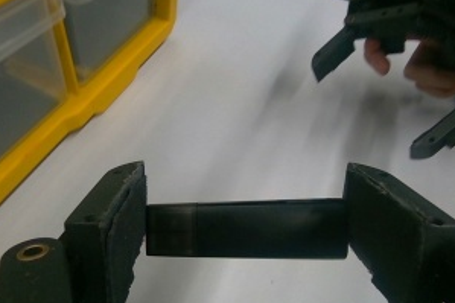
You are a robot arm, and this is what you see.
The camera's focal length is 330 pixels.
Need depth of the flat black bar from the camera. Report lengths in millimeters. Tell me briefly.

Roughly 84 mm from the viewpoint.

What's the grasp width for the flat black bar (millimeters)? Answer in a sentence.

It measures about 15 mm.

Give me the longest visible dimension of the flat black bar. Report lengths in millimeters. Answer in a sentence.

It measures roughly 53 mm.

